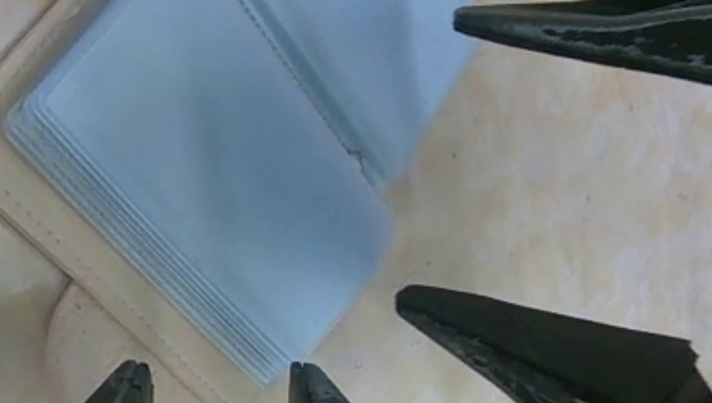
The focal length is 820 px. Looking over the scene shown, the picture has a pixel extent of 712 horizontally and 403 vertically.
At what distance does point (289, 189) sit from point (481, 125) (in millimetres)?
100

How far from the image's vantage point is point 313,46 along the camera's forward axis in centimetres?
21.4

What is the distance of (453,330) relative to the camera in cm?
21.1

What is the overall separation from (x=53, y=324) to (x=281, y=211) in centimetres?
6.4

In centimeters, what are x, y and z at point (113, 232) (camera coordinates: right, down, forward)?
(-5.3, 0.7, 17.2)

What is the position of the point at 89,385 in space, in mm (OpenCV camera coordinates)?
(-59, 41, 172)

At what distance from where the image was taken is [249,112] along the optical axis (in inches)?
7.77

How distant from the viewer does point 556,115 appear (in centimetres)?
32.2

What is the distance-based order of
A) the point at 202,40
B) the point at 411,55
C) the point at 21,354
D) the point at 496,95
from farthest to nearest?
the point at 496,95 → the point at 411,55 → the point at 202,40 → the point at 21,354

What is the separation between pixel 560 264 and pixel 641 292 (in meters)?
0.073

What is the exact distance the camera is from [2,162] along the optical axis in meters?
0.157

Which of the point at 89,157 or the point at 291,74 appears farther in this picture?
the point at 291,74

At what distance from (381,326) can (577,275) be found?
0.386ft

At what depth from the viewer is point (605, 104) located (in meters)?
0.350

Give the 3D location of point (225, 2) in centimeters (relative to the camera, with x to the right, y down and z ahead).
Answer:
(-3.1, -4.6, 19.0)

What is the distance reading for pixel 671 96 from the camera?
396 millimetres

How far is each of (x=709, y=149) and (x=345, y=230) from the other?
0.888ft

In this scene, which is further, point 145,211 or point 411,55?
point 411,55

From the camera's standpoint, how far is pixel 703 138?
0.424 meters

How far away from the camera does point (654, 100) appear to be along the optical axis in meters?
0.383

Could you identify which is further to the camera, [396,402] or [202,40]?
[396,402]

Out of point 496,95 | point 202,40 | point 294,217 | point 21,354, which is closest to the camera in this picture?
point 21,354

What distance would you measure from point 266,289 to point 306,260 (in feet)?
0.050
